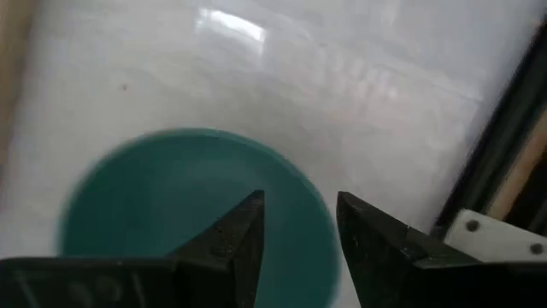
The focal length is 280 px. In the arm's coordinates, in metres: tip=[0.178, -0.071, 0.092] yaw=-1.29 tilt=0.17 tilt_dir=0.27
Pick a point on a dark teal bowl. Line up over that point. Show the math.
Dark teal bowl: pixel (172, 205)
Where the gripper would land: (290, 154)
Error right in the picture ≈ -0.078 m
Error up in the picture ≈ -0.026 m
Picture right, in the arm's axes = (cos(yaw), sin(yaw)) = (cos(-1.29), sin(-1.29)) = (0.277, -0.961)
Picture up, in the arm's axes = (-sin(yaw), cos(yaw)) = (0.961, 0.277)
Move = error right * picture right + error up * picture up = -0.078 * (0.277, -0.961) + (-0.026) * (0.961, 0.277) = (-0.047, 0.068) m
New position = tip + move = (0.178, -0.071) + (-0.047, 0.068) = (0.131, -0.003) m
Length of the move = sqrt((-0.047)^2 + 0.068^2) = 0.083 m
Already lined up (within 0.02 m)? 0.083 >= 0.02, so no
